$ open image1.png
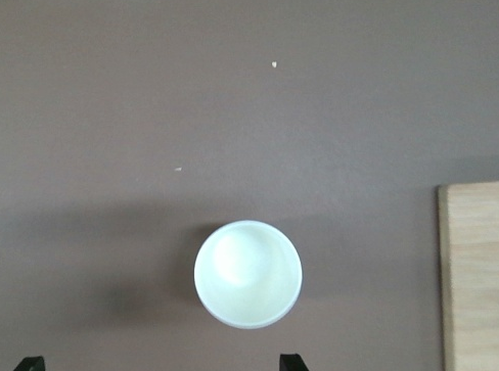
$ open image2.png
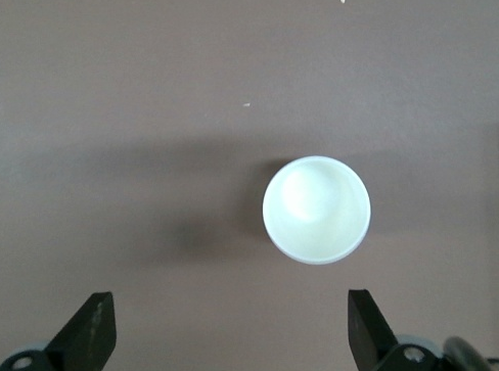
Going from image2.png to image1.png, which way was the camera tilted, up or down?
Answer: up
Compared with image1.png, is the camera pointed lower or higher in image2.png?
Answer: lower
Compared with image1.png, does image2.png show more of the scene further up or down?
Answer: down
